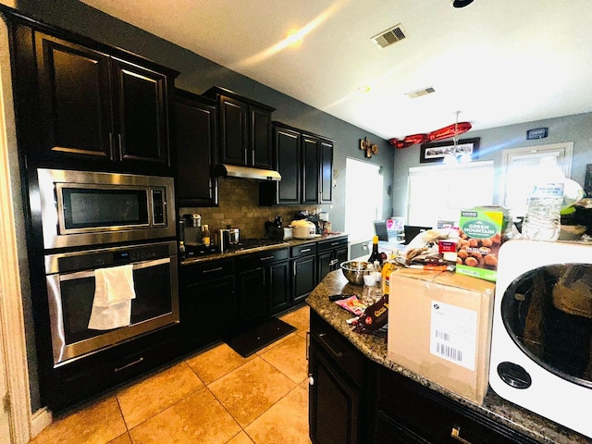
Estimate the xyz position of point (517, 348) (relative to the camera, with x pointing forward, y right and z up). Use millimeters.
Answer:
(590, 566, -322)

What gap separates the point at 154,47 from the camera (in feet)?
7.22

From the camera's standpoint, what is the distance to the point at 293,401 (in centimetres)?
171

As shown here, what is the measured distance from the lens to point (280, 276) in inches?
113

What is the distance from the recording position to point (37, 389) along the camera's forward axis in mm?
1478

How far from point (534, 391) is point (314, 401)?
3.24 feet

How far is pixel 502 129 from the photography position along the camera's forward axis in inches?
179

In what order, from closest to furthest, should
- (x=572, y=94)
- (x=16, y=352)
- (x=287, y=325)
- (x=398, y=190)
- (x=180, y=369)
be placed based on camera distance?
(x=16, y=352) < (x=180, y=369) < (x=287, y=325) < (x=572, y=94) < (x=398, y=190)

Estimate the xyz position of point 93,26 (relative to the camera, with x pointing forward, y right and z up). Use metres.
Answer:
(1.88, -1.64, 1.59)

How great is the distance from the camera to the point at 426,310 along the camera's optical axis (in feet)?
2.28

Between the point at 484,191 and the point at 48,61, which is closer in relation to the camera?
the point at 48,61

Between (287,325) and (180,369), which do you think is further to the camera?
(287,325)

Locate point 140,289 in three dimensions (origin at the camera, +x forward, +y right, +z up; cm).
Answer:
(176, -119, -51)

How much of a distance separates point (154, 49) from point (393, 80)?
105 inches

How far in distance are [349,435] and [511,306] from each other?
33.3 inches

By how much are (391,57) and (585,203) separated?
240 centimetres

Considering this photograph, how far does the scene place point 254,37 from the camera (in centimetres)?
219

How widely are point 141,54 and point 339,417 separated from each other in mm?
3122

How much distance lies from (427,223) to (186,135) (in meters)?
5.48

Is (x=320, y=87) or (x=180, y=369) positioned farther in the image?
(x=320, y=87)

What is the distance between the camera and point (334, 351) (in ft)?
3.40

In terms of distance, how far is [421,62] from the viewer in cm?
253

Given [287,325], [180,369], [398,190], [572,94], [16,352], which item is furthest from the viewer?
[398,190]
